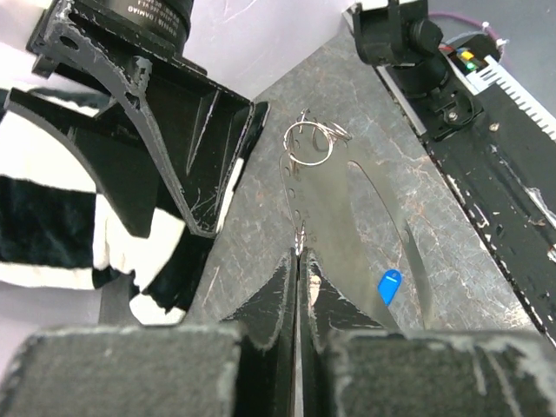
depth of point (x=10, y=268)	60.9 cm
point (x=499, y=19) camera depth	49.7 cm
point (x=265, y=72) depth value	79.2 cm
